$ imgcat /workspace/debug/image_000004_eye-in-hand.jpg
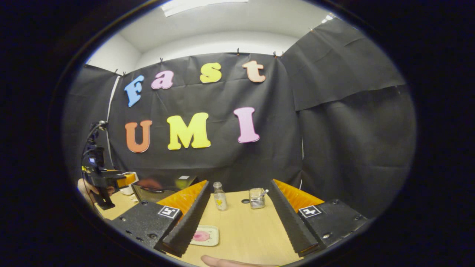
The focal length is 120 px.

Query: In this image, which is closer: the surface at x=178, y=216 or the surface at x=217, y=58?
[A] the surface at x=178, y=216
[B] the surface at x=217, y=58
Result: A
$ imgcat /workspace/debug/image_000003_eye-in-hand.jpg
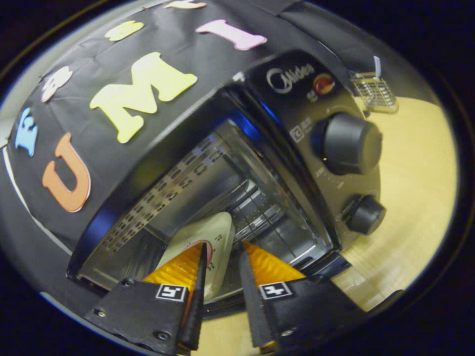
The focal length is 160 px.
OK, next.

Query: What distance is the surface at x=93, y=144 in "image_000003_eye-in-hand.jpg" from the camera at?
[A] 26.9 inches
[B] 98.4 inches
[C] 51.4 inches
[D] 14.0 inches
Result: D
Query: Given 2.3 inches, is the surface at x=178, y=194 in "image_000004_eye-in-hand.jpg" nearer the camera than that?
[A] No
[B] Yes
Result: A
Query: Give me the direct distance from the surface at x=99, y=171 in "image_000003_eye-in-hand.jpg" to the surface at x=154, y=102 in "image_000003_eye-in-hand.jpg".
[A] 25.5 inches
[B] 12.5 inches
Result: B
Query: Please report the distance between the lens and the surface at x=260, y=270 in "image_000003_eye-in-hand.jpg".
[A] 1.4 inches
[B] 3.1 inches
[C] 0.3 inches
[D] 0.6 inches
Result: B
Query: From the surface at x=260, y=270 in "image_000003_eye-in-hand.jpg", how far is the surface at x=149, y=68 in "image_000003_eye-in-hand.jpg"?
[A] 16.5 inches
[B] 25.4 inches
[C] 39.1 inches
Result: B
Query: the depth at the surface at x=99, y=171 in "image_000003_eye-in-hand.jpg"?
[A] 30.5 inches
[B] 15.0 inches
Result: B
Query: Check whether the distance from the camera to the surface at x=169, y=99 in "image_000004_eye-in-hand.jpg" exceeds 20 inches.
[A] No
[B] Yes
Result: B
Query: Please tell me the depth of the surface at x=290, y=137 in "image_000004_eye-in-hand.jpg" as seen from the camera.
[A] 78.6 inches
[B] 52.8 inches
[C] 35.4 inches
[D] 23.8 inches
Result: C
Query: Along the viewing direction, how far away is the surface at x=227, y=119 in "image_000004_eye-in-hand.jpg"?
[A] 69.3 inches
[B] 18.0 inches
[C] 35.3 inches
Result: C
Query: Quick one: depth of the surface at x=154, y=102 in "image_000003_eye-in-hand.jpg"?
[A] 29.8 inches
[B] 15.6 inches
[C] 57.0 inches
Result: B
